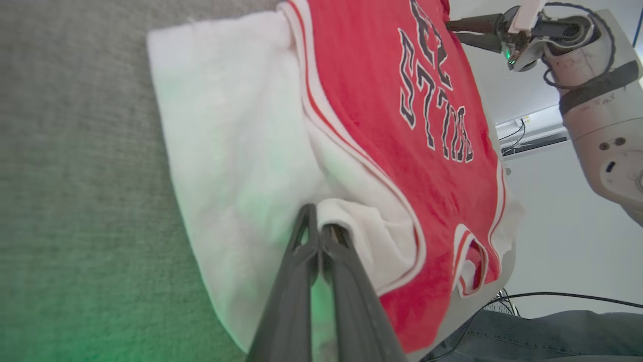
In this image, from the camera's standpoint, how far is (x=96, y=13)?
0.066m

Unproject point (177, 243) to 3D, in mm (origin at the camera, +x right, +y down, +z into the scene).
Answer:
(-45, 22, 77)

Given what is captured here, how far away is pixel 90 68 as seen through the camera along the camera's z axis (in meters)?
0.065

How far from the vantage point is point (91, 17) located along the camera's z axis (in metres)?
0.065

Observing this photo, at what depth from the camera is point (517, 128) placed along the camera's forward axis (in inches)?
53.85

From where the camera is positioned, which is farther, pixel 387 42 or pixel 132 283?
pixel 387 42

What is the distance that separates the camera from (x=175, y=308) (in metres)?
0.076

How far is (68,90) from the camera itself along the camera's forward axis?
6.1cm

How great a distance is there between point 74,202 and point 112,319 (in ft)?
0.109

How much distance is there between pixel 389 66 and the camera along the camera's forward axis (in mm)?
162

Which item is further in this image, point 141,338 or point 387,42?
point 387,42

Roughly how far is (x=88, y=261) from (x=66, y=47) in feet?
0.185

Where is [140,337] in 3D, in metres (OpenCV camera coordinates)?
(-0.052, 0.047, 0.068)

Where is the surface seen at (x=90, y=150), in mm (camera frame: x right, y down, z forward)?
(-62, -7, 64)

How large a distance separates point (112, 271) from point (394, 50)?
0.190m

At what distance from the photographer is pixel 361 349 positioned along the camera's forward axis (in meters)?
0.053

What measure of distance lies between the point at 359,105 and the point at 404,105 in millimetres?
53

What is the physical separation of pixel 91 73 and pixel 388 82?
0.144 meters

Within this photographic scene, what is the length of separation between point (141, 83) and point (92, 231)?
4.5 centimetres

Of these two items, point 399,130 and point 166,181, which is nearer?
point 166,181

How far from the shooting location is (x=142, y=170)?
0.072m
